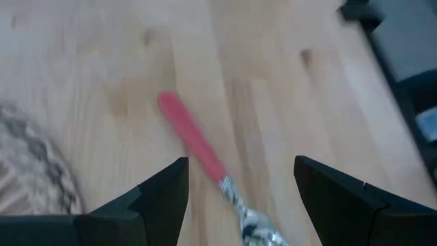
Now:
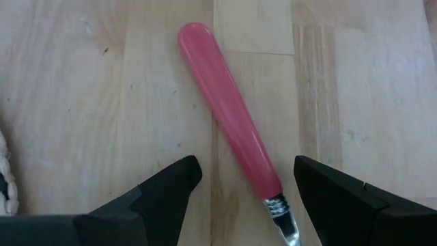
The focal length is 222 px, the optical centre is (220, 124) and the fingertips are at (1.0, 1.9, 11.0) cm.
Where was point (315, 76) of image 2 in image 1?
[241, 109]
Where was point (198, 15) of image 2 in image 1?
[166, 84]
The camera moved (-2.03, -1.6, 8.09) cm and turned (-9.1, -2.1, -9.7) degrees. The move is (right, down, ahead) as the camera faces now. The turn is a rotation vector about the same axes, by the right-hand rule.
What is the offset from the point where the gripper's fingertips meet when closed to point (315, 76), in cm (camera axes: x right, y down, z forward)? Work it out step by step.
Same point in image 1: (241, 109)
Lens distortion: small
With the camera's turn undone = (241, 109) rotated by (9.1, 2.1, 9.7) degrees = (255, 78)
Shift in x = 255 - 315 = -60 px
Pixels from centre = 255 - 220 = 35 px
Depth = (focal length · move right - pixels from centre · move ahead) / shift = (222 · (-2.03) - 35 · 8.09) / (-60) = (-450.66 - 283.15) / (-60) = -733.81 / (-60) = 12.2 cm
Right of the camera = (x - centre x) · depth / focal length = (315 - 220) · 12.2 / 222 = 5.2 cm
Down from the camera = (y - centre y) · depth / focal length = (76 - 124) · 12.2 / 222 = -2.6 cm
Offset = (right, down, depth) - fingertips = (5.2, -2.6, 12.2) - (1.0, 1.9, 11.0) = (4.2, -4.5, 1.2) cm
Between the fingers? no
